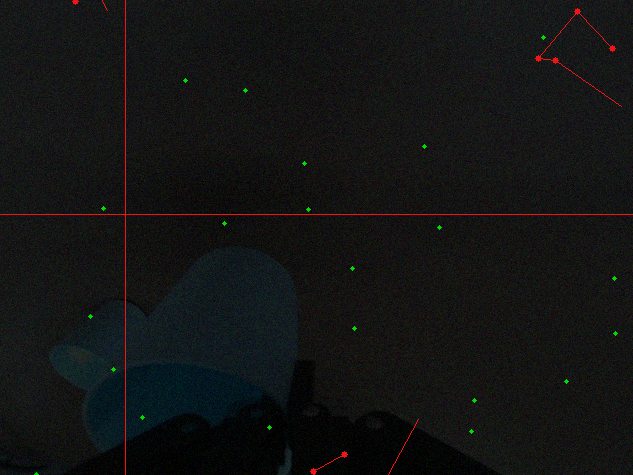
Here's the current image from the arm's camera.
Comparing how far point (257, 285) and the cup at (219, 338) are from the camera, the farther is point (257, 285).
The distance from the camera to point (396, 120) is 28 cm.
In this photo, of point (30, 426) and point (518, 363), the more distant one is point (30, 426).
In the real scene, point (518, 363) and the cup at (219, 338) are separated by 38 cm, point to point.
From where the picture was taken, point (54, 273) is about 45 cm away.
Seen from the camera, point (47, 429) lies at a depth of 68 cm.
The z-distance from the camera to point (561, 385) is 40 cm.
